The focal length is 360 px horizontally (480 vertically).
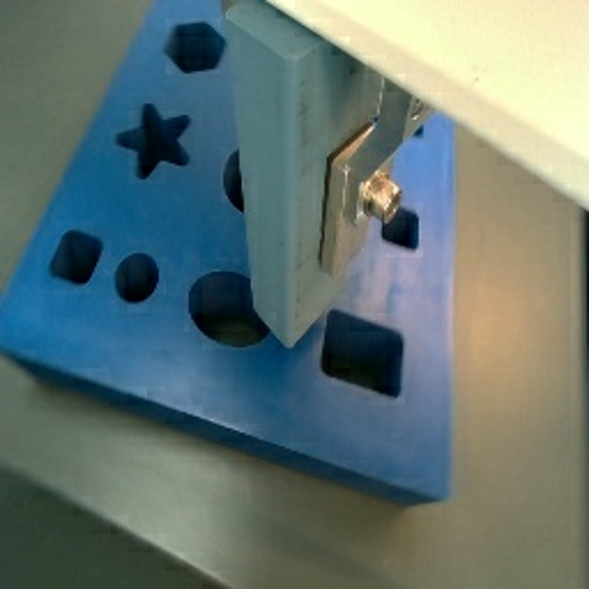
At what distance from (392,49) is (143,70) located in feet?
0.71

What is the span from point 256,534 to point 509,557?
0.15m

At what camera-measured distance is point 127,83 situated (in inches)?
9.14

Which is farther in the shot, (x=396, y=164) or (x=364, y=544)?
(x=396, y=164)

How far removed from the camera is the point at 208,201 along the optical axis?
0.21 meters

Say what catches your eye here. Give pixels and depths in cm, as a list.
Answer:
- block [288,185]: 10.6 cm
- board [139,334]: 17.7 cm

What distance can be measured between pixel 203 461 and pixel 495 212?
0.27m

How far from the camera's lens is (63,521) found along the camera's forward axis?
178mm

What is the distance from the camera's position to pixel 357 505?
0.688 feet

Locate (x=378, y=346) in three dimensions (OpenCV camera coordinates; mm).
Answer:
(53, 22, 210)

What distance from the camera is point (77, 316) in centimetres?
17.7

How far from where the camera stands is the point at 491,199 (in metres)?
0.30

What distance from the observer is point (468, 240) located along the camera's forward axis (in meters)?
0.28

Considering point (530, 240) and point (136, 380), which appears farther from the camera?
point (530, 240)

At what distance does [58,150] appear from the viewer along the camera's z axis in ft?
0.88

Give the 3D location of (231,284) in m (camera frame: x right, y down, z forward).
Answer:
(-0.032, -0.005, 0.203)

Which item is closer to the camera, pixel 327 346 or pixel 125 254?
pixel 125 254

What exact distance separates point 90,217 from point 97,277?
0.03 m
